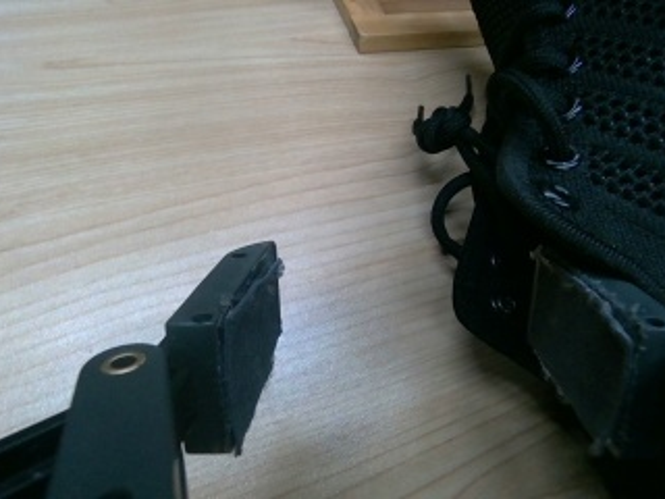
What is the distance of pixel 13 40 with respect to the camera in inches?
8.92

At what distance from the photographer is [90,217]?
6.67 inches

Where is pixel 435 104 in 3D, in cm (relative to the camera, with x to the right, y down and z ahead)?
(5.1, -7.1, 21.9)

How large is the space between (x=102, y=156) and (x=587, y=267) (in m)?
0.179

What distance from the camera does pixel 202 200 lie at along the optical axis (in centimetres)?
17.7

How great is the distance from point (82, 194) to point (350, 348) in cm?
11.6

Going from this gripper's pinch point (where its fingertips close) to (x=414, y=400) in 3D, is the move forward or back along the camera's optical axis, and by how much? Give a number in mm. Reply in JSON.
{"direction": "forward", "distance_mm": 25}

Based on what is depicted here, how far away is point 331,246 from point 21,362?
0.334ft

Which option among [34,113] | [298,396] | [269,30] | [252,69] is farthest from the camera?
[269,30]

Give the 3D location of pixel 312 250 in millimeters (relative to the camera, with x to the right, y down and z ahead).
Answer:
(-7, 0, 167)

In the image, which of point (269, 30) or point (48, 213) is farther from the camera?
point (269, 30)

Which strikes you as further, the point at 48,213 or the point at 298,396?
the point at 48,213

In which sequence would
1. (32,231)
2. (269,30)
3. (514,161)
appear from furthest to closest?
(269,30)
(32,231)
(514,161)

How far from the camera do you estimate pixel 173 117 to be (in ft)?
0.665

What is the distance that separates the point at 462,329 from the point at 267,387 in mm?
67

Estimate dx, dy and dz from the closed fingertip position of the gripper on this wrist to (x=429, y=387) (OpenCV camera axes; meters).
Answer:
(0.013, 0.036, 0.027)

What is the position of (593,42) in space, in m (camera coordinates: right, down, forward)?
(0.061, -0.048, 0.100)

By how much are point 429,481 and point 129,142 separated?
17.0 centimetres

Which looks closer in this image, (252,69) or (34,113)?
(34,113)

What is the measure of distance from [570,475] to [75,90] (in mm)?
244

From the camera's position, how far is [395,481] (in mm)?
125

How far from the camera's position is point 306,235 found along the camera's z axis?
6.69 inches

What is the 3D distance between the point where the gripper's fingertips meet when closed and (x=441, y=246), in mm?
64

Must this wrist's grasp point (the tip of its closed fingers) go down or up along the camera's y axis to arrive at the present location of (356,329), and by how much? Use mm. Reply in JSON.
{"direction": "down", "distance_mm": 19}

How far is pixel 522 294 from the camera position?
0.362 ft

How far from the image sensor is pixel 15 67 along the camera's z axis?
21.5 cm

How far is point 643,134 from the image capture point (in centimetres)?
8.7
